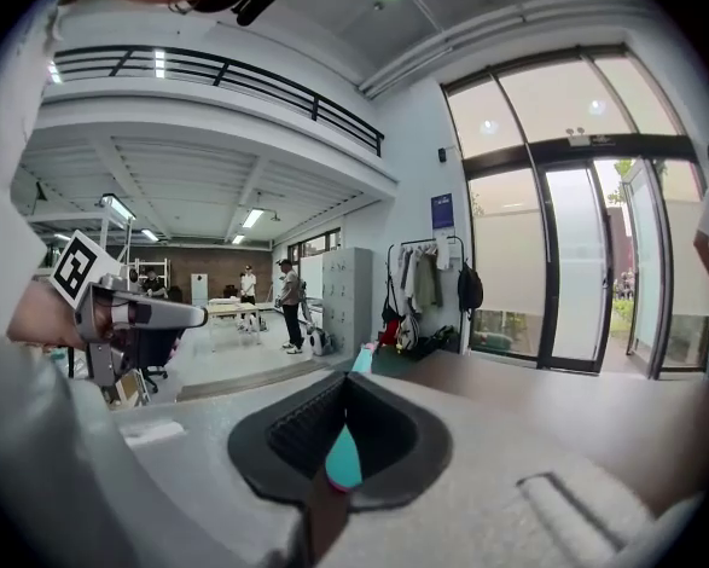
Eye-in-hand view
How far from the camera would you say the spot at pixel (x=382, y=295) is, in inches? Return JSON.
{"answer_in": 113.0}

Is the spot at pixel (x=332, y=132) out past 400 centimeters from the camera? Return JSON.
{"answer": false}

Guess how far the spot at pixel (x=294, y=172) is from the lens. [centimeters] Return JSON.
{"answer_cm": 224.3}

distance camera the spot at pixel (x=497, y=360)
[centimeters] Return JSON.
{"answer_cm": 185.5}

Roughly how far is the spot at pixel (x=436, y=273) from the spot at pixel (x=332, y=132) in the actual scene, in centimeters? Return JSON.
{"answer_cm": 202.5}

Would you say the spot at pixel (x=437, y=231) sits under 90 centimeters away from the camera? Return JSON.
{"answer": false}

